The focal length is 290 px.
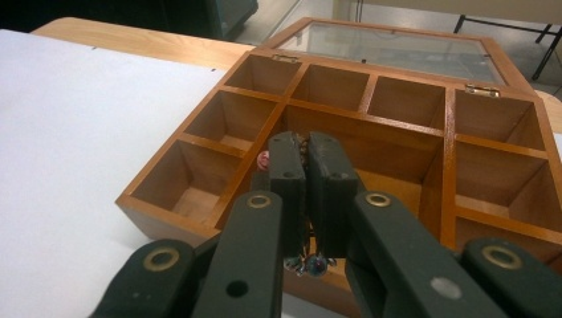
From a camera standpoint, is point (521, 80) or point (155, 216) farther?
point (521, 80)

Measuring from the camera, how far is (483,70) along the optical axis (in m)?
0.283

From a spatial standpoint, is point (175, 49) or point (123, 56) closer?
point (123, 56)

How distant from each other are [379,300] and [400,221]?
0.79 inches

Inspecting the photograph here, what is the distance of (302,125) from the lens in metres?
0.244

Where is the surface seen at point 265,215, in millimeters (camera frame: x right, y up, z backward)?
(-3, -13, -68)

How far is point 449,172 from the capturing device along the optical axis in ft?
0.602

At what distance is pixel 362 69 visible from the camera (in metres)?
0.264

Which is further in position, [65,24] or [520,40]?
[520,40]

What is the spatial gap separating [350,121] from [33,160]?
298mm

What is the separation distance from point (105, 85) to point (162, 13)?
1093 mm

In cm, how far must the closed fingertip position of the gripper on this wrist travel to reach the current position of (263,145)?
9.9

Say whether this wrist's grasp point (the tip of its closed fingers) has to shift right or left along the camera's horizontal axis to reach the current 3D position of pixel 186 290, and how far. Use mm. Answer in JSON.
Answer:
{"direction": "left", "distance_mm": 27}

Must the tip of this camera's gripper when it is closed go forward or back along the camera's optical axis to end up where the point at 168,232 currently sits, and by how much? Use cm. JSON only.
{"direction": "forward", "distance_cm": 7.1}

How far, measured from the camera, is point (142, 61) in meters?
0.387

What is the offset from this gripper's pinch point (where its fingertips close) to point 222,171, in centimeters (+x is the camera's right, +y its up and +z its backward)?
(-5.4, -0.3, -11.0)

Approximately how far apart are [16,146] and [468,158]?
0.413 m

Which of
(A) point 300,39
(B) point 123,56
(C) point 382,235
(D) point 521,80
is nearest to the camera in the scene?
(C) point 382,235

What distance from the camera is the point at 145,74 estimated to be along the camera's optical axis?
0.365m

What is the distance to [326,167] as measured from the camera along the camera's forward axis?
3.22 inches

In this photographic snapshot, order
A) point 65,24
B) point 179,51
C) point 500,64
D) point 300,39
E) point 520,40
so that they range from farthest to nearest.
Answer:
1. point 520,40
2. point 65,24
3. point 179,51
4. point 300,39
5. point 500,64

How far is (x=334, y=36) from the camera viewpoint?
37.0 centimetres

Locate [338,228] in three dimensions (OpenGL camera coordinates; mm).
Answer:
(16, -20, -81)

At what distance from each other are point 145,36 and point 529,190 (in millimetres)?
536

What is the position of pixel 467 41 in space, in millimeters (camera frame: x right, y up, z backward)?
(232, 146, -355)

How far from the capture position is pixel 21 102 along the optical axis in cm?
33.9

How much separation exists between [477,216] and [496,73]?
0.630 ft
